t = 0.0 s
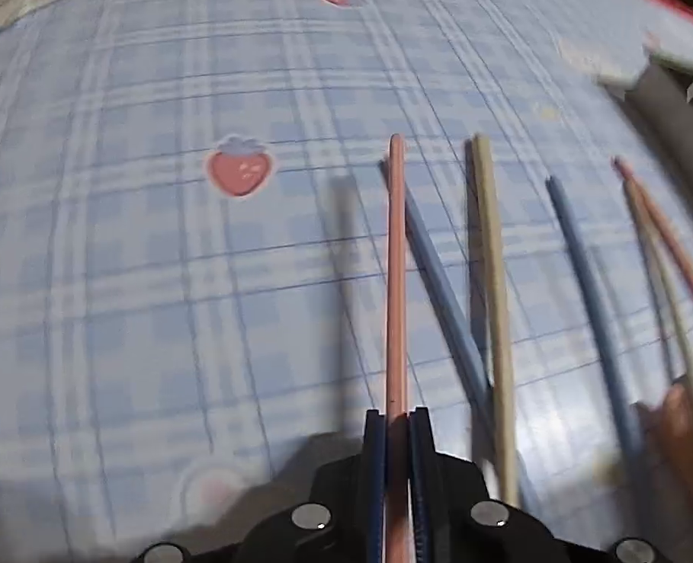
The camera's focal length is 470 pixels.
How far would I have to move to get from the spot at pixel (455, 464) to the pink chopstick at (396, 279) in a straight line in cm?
6.6

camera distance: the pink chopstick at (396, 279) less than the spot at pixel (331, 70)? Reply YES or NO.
YES

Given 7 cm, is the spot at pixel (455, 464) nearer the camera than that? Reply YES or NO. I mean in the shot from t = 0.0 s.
NO

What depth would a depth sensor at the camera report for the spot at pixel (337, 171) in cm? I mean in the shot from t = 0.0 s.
18.5

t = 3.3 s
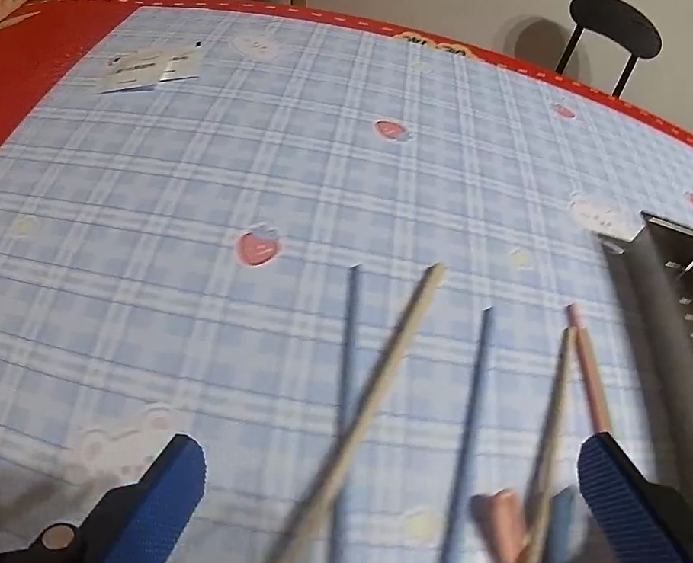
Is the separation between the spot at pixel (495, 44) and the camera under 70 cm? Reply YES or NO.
NO

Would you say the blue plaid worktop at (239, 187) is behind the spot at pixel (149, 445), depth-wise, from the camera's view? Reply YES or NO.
YES

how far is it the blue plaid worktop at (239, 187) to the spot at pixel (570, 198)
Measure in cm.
26.5

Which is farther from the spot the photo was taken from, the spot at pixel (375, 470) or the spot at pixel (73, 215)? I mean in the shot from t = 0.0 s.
spot at pixel (73, 215)

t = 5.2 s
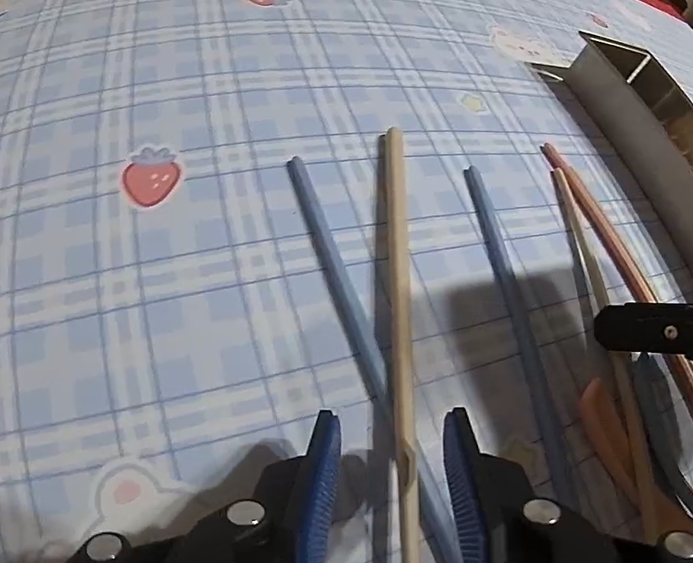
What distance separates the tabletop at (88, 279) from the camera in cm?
15.0

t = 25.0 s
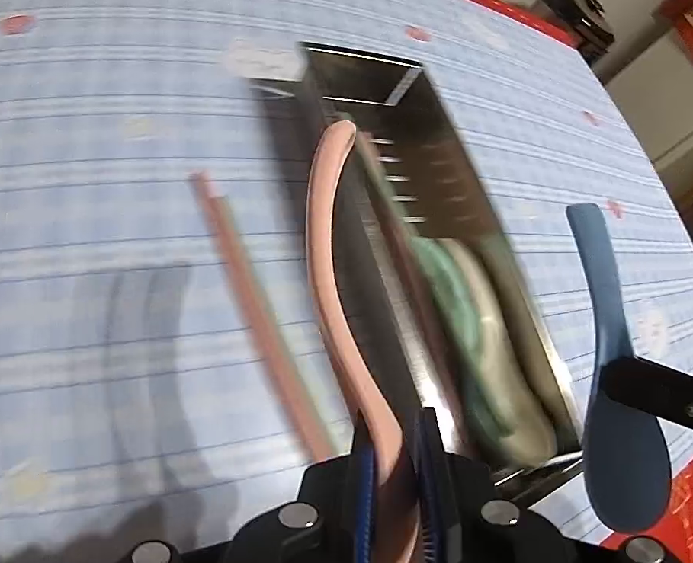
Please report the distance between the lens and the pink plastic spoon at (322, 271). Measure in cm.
12.6

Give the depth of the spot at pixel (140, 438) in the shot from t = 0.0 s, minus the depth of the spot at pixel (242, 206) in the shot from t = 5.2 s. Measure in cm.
-5.4

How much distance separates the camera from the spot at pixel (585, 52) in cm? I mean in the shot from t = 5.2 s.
26.3

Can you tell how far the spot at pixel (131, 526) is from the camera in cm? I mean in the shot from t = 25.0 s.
15.5

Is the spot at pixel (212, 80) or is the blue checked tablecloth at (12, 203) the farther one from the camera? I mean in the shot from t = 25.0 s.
spot at pixel (212, 80)

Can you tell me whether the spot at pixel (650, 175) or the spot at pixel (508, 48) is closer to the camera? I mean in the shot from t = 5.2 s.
spot at pixel (650, 175)

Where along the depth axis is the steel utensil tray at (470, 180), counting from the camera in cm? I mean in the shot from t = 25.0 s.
28.0

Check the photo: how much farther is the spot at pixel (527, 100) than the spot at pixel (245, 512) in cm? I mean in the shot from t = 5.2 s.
18.8

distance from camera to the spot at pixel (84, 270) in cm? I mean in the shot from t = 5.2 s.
15.1

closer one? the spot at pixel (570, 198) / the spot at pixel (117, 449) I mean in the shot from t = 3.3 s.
spot at pixel (117, 449)

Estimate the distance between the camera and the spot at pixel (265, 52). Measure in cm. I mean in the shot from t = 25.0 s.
31.0

